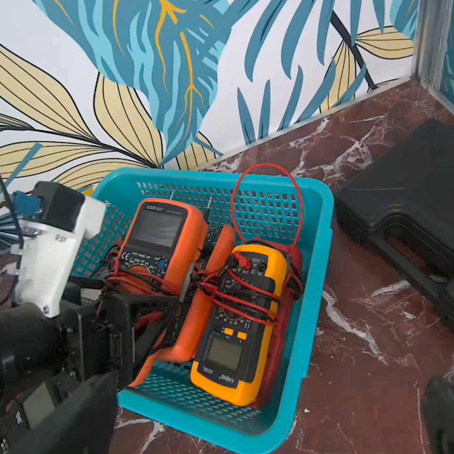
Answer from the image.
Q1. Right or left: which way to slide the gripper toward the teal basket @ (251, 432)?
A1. Left

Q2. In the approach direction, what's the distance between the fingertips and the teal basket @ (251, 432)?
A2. Roughly 3.8 inches

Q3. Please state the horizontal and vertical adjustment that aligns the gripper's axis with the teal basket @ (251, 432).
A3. Left: 0.5 inches and down: 7.2 inches

